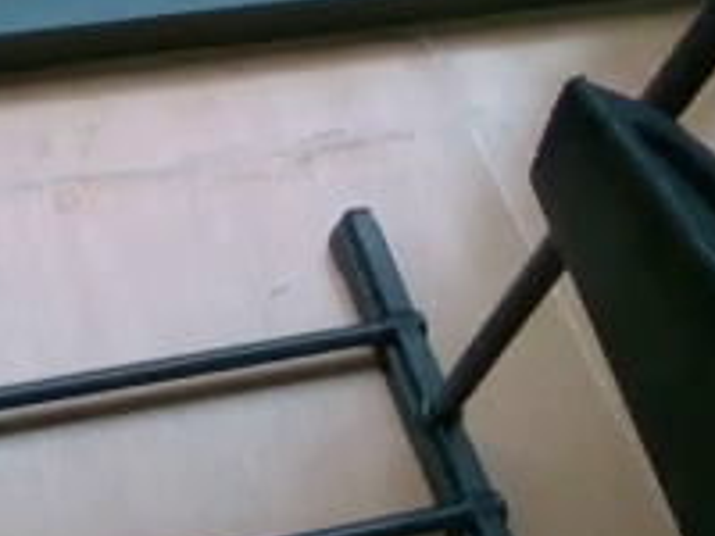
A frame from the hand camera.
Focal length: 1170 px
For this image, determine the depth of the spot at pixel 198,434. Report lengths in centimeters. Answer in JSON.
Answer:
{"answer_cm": 74.9}
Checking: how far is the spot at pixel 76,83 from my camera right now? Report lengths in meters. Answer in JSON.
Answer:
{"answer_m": 0.926}
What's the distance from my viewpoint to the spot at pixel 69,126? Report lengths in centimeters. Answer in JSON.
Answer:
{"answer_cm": 92.0}
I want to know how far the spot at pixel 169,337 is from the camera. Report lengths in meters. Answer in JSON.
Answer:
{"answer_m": 0.796}
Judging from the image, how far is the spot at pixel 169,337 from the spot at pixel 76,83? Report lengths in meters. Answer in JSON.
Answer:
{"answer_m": 0.256}
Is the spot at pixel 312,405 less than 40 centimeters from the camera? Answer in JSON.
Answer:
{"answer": false}
